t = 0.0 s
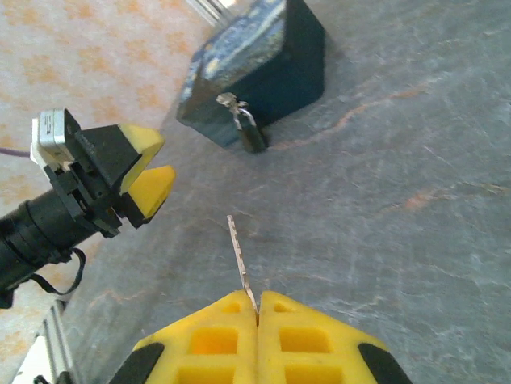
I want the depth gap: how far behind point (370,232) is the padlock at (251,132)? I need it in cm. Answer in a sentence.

The extra depth of the padlock at (251,132) over point (370,232) is 12.2 centimeters.

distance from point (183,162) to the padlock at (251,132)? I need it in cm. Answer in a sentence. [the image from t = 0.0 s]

As the crow flies, point (183,162) to the padlock at (251,132) is 18.2 centimeters.

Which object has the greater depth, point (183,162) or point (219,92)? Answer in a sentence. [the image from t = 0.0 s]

Between point (183,162) and point (219,92), the one lying at greater depth is point (183,162).

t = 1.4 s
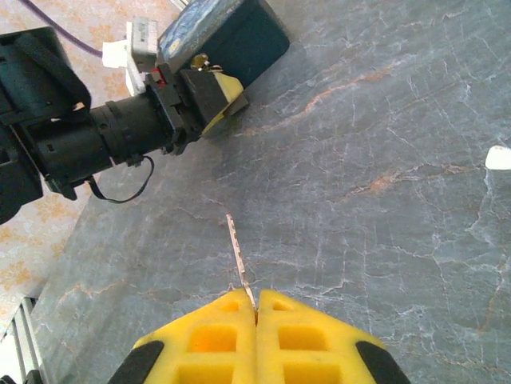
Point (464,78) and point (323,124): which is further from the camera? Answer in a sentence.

Given point (464,78) and point (323,124), the farther one from the lens is point (323,124).

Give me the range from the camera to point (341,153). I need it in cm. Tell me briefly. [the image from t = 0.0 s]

Measured from the camera, point (341,153) is 28.5 centimeters away.

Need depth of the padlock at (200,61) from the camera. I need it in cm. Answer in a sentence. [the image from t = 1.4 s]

The camera is separated from the padlock at (200,61) by 32.7 centimeters.

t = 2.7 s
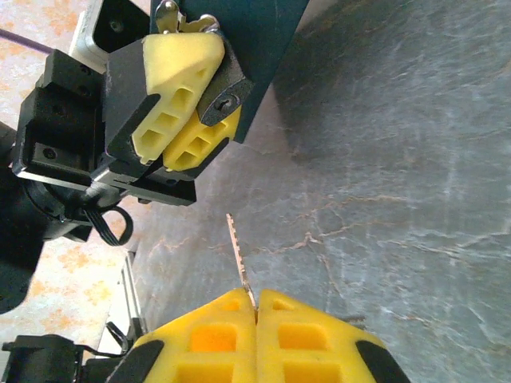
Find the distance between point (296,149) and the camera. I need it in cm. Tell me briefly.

The range from the camera to point (296,149) is 23.0 centimeters.

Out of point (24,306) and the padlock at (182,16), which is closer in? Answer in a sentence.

In the depth comparison of point (24,306) and the padlock at (182,16), the closer one is the padlock at (182,16).

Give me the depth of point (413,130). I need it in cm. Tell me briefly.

The distance between the lens and point (413,130) is 15.0 centimeters.

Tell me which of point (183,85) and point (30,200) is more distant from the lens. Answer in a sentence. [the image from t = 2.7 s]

Of point (183,85) and point (30,200), the camera is farther from point (30,200).

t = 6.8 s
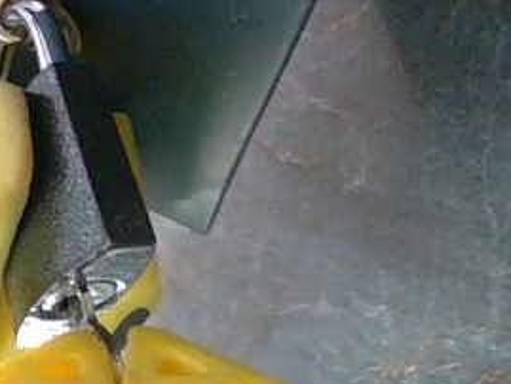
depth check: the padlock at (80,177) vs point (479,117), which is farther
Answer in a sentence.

Between the padlock at (80,177) and point (479,117), the one lying at greater depth is point (479,117).

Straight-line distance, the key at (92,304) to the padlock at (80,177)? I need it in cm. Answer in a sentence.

The padlock at (80,177) lies at a distance from the key at (92,304) of about 2.1 centimeters.

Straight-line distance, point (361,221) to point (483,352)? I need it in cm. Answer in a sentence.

Measured point to point, point (361,221) and point (483,352) are 5.4 centimeters apart.

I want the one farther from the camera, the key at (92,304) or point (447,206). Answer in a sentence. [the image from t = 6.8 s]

Between the key at (92,304) and point (447,206), the greater distance from the camera belongs to point (447,206).

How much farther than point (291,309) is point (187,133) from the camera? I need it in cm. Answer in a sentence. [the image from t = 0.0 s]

The depth offset of point (187,133) relative to point (291,309) is 45.9 centimeters.

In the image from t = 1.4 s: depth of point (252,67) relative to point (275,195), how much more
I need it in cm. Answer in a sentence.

How much farther point (252,67) is than point (275,195) from the camera: 7.9 centimeters.

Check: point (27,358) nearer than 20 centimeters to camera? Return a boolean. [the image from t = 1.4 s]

False

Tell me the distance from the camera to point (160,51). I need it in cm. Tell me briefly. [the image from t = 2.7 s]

The distance between the lens and point (160,51) is 14.0 centimeters.

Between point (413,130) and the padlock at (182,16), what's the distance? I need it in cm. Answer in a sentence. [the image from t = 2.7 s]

The padlock at (182,16) lies at a distance from point (413,130) of about 13.3 centimeters.

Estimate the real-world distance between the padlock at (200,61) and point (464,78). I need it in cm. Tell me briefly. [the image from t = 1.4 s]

Straight-line distance, the padlock at (200,61) to point (464,78): 24.1 centimeters.

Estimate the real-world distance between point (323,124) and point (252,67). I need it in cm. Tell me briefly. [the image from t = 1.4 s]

Straight-line distance, point (323,124) to point (252,67): 13.4 centimeters.

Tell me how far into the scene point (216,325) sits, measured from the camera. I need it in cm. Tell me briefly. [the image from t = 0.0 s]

From the lens, point (216,325) is about 7.2 centimeters away.

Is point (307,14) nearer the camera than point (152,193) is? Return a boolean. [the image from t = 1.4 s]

True

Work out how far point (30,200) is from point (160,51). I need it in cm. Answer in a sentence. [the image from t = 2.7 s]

Measured point to point, point (30,200) and point (160,51) are 13.4 centimeters apart.

